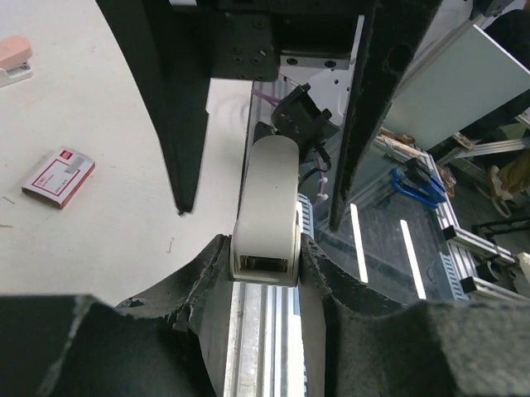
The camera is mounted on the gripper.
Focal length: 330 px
| the red-and-white box - width | 4 cm. |
| estimated depth of the red-and-white box | 34 cm. |
| the pale stapler depth value | 13 cm. |
